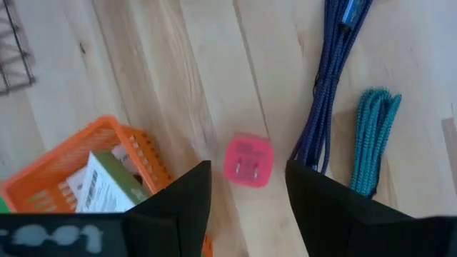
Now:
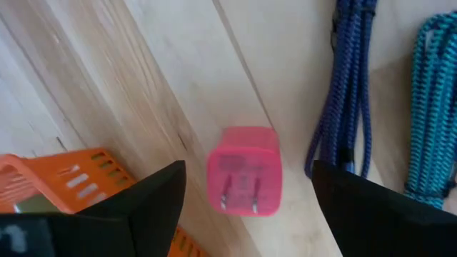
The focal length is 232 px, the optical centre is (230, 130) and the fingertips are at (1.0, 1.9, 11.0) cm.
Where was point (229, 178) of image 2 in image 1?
[240, 159]
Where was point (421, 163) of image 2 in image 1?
[357, 174]
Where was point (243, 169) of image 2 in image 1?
[250, 155]
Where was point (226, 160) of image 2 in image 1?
[239, 146]
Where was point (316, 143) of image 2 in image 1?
[296, 151]
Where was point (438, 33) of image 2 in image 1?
[371, 98]
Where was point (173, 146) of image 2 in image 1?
[197, 138]
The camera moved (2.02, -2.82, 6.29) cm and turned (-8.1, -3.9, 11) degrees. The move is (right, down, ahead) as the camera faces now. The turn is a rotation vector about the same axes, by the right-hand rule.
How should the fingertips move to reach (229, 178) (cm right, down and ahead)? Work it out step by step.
Match in image 1: (240, 159)
Lens distortion: small
With the camera's turn undone = (240, 159) rotated by (8.1, 3.9, -11) degrees = (258, 122)
Shift in y = 122 - 178 = -56 px
Pixels from centre = 122 - 130 = -8 px
Depth = (focal length × move down - pixels from centre × move ahead) / shift = (232 × (-2.82) - (-8) × 6.29) / (-56) = (-654.24 - (-50.32)) / (-56) = -603.92 / (-56) = 10.8 cm
Right of the camera = (x - centre x) × depth / focal length = (229 - 230) × 10.8 / 232 = 0.0 cm
Down from the camera = (y - centre y) × depth / focal length = (178 - 130) × 10.8 / 232 = 2.2 cm
Offset = (right, down, depth) - fingertips = (0.0, 2.2, 10.8) - (1.0, 1.9, 11.0) = (-1.0, 0.3, -0.2) cm
Between the fingers? yes
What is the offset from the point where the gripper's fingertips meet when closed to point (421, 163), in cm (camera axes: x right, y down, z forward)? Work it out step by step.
Match in image 1: (357, 174)
Lens distortion: small
With the camera's turn undone = (357, 174) rotated by (8.1, 3.9, -11) degrees = (380, 115)
Shift in y = 115 - 163 = -48 px
Pixels from centre = 115 - 130 = -15 px
Depth = (focal length × move down - pixels from centre × move ahead) / shift = (232 × (-2.82) - (-15) × 6.29) / (-48) = (-654.24 - (-94.35)) / (-48) = -559.89 / (-48) = 11.7 cm
Right of the camera ≈ 9.8 cm
Down from the camera ≈ 1.7 cm
Offset = (right, down, depth) - fingertips = (9.8, 1.7, 11.7) - (1.0, 1.9, 11.0) = (8.8, -0.2, 0.7) cm
Between the fingers? no
